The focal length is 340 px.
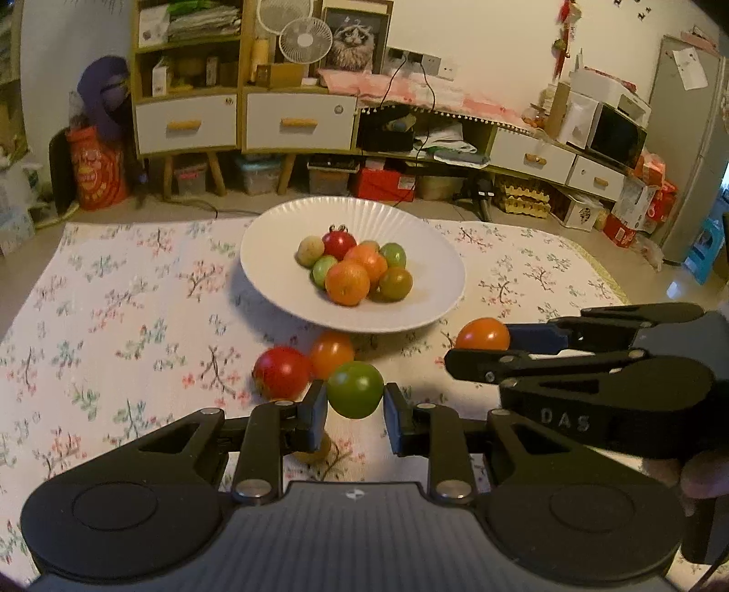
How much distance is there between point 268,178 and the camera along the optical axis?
1.124 m

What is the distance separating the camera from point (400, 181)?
118.5 centimetres

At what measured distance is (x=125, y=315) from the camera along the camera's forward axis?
0.258 metres

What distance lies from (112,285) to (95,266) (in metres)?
0.055

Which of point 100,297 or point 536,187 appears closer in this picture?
point 100,297

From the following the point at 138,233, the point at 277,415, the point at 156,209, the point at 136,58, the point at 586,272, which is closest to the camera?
the point at 277,415

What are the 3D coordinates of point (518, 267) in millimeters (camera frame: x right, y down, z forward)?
(208, -57, 395)

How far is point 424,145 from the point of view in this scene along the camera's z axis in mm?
1097

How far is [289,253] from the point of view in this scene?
0.320 meters

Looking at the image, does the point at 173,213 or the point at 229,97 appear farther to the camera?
the point at 173,213

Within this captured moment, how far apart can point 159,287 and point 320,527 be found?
0.308 metres

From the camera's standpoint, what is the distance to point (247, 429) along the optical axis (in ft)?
0.280

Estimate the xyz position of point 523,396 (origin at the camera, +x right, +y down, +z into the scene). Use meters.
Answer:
(0.065, 0.033, 0.116)

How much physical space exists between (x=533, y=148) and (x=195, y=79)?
1.314 meters

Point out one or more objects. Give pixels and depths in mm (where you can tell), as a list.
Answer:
- floral tablecloth (114, 327): 248 mm
- brownish fruit (322, 451)
- red tomato (281, 372): 216 mm
- green tomato (356, 390): 143 mm
- white plate (423, 300): 287 mm
- orange tomato (332, 354): 239 mm

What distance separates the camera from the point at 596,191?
1.304 m

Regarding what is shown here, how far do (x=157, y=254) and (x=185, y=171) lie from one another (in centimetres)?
91.4

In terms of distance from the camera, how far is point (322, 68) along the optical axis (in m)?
1.023
